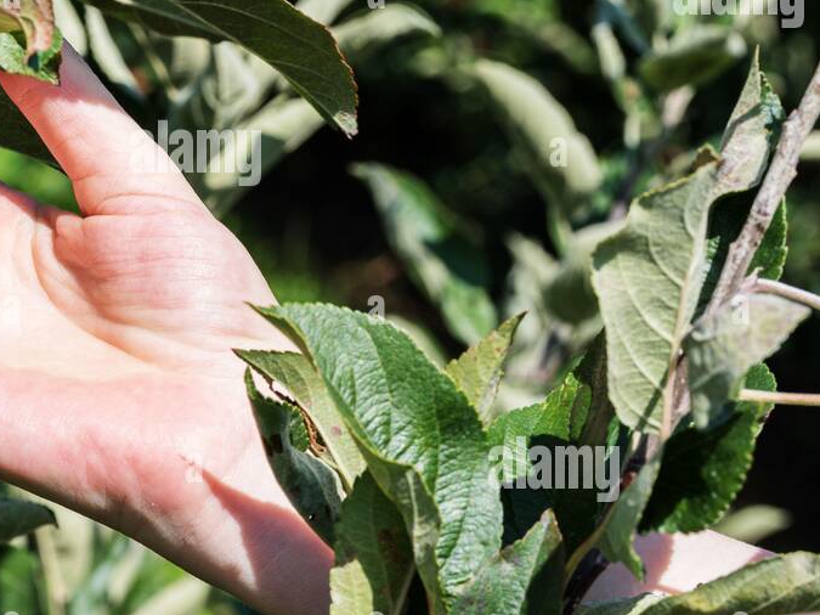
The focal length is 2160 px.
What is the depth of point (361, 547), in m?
0.435
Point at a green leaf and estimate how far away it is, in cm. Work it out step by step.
Location: (669, 260)
Edge pixels: (612, 402), (758, 68)
Apparent span = sqrt((758 - 612)**2 + (402 - 68)**2) = 365 px
Real span ~ 7.3 cm
Distance from the camera = focal length * real span / apparent span = 2160 * 7.3 / 365 = 43.2 cm
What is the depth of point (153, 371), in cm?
56.0
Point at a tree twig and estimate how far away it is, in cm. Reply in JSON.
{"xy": [813, 95], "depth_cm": 43.9}
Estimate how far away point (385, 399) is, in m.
0.446
